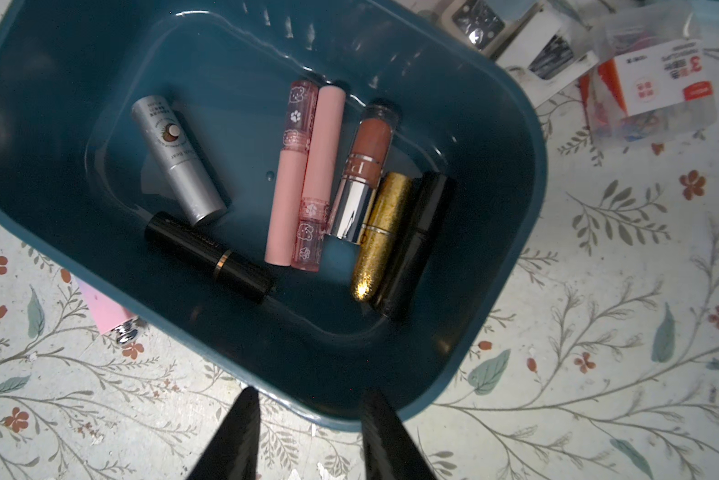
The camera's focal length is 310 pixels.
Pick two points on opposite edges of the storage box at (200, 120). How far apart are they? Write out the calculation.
Actual size ~ 24.6 cm
Endpoints: (9, 6), (497, 298)
Size in the image = sqrt((497 - 9)**2 + (298 - 6)**2) = 569 px
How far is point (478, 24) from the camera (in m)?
0.19
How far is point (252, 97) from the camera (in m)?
0.20
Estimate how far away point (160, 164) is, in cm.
18.0
